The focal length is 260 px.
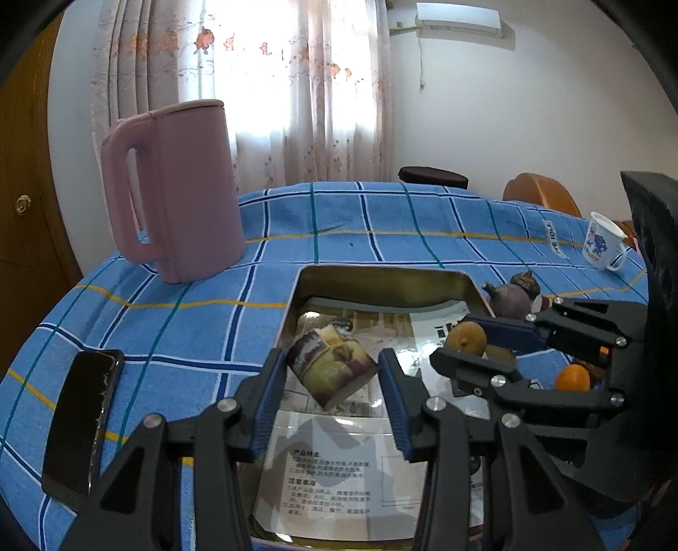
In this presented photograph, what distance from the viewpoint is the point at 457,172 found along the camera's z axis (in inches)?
83.33

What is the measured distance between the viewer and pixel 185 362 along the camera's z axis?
0.597ft

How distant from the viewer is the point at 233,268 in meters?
0.309

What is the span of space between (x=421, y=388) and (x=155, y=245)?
299 millimetres

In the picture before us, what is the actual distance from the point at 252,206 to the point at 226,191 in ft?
0.369

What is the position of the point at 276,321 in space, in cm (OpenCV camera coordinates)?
(-4.8, 2.8, 22.5)

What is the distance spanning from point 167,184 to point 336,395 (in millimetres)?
270

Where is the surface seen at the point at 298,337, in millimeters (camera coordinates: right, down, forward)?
(-27, 39, 209)

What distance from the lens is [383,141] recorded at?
6.769ft

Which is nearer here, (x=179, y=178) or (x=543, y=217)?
(x=179, y=178)

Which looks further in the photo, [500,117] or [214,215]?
[500,117]

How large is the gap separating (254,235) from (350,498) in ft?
1.181

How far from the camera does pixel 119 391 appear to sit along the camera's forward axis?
150 millimetres

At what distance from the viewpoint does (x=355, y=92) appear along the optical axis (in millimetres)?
1550

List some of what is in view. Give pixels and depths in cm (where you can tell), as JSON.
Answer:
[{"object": "orange", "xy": [571, 378]}, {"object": "metal tray", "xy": [383, 274], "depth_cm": 21.7}, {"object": "tall pink jug", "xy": [178, 190], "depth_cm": 23.4}, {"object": "white cup", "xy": [601, 248]}, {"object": "black phone", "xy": [83, 424]}, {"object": "blue checked tablecloth", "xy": [380, 221], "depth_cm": 38.0}]

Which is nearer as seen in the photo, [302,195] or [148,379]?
[148,379]

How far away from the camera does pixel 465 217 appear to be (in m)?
0.380

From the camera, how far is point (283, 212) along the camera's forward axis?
1.281 ft
